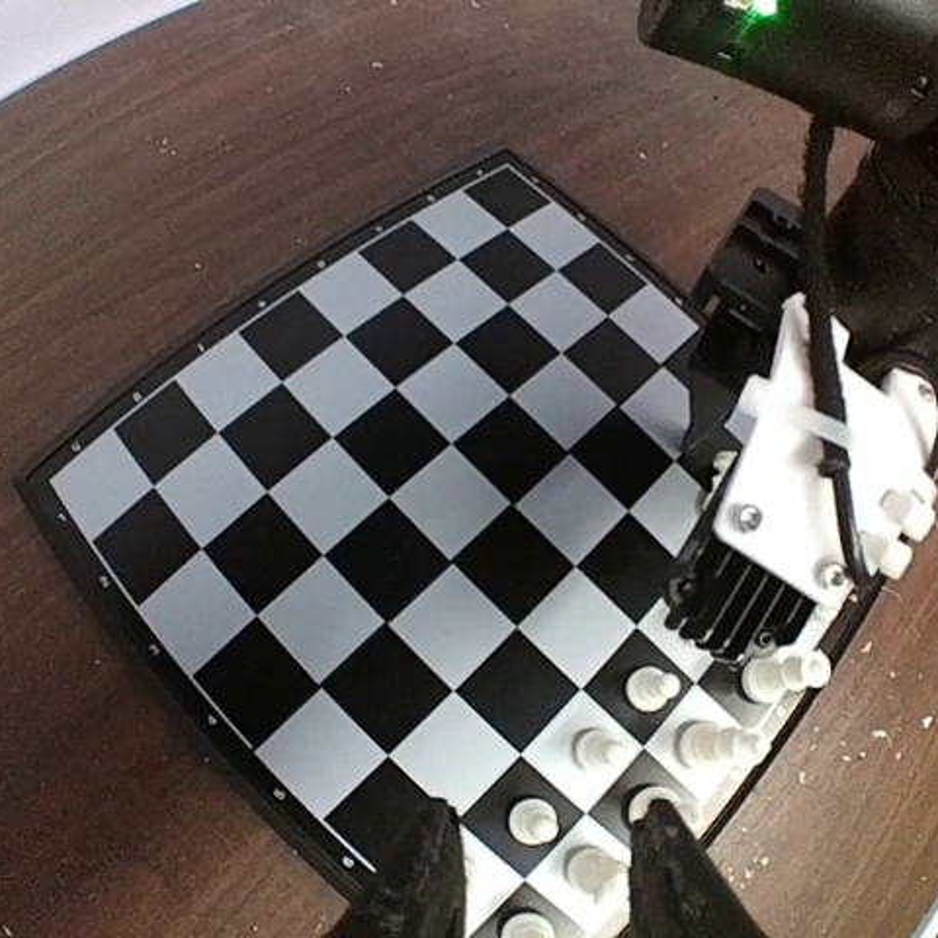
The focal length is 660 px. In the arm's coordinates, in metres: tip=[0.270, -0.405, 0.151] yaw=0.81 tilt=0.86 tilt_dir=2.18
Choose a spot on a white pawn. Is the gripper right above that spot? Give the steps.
White pawn: pixel (534, 819)
Spot straight below the gripper: (458, 787)
Offset right in the picture ≈ 0.024 m
Offset up in the picture ≈ -0.010 m
Picture right, in the arm's axes = (cos(yaw), sin(yaw)) = (cos(0.81), sin(0.81)) = (0.689, 0.724)
Picture up, in the arm's axes = (-sin(yaw), cos(yaw)) = (-0.724, 0.689)
Move = offset right × picture right + offset up × picture up = 0.024 × (0.689, 0.724) + (-0.010) × (-0.724, 0.689) = (0.024, 0.010) m
New position = tip + move = (0.270, -0.405) + (0.024, 0.010) = (0.294, -0.395) m
Distance to move = √(0.024² + 0.010²) = 0.026 m
Lined up (within 0.02 m)? 0.026 ≥ 0.02, so no
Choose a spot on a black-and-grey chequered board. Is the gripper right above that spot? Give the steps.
Black-and-grey chequered board: pixel (387, 516)
Spot straight below the gripper: (458, 787)
Offset right in the picture ≈ -0.031 m
Offset up in the picture ≈ 0.093 m
Picture right, in the arm's axes = (cos(yaw), sin(yaw)) = (cos(0.81), sin(0.81)) = (0.689, 0.724)
Picture up, in the arm's axes = (-sin(yaw), cos(yaw)) = (-0.724, 0.689)
Move = offset right × picture right + offset up × picture up = -0.031 × (0.689, 0.724) + 0.093 × (-0.724, 0.689) = (-0.089, 0.042) m
New position = tip + move = (0.270, -0.405) + (-0.089, 0.042) = (0.181, -0.363) m
Distance to move = √((-0.089)² + 0.042²) = 0.098 m
Lined up (within 0.02 m)? 0.098 ≥ 0.02, so no
